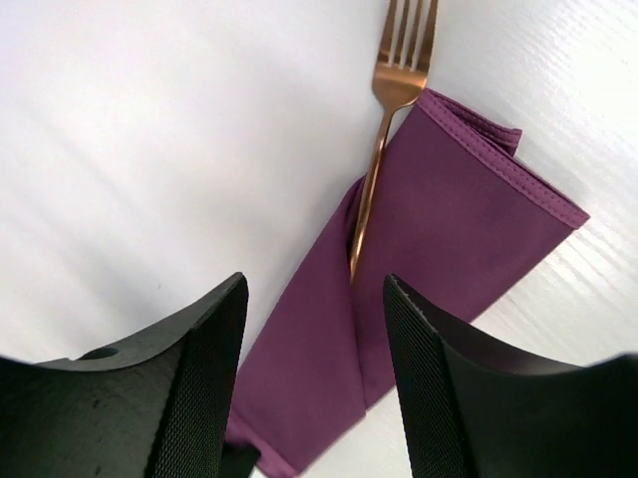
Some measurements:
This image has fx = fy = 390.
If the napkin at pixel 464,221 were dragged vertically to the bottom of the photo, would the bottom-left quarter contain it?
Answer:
no
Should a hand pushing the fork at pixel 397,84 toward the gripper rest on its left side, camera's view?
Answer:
no
